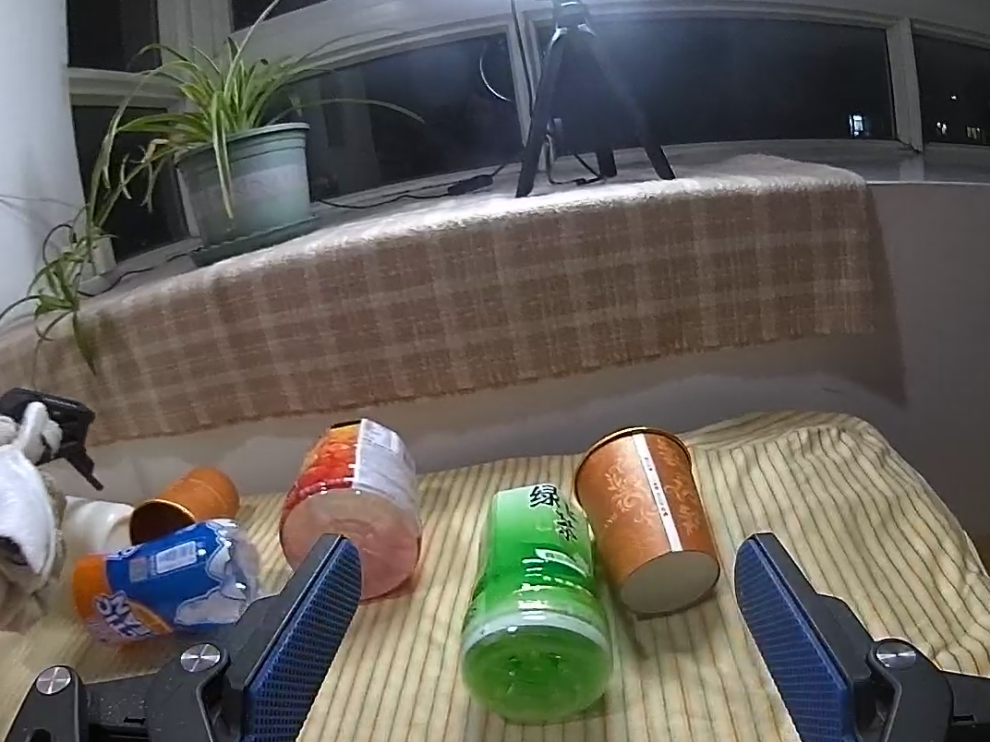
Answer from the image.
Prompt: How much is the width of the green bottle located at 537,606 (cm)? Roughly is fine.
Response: 6 cm.

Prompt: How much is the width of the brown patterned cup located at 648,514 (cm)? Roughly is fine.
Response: 6 cm.

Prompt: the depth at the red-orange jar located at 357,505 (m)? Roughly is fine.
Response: 0.28 m.

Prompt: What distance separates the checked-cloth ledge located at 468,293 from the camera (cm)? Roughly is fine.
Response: 40 cm.

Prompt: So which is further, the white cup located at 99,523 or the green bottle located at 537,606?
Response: The white cup.

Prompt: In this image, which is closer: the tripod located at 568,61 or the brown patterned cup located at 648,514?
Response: The brown patterned cup.

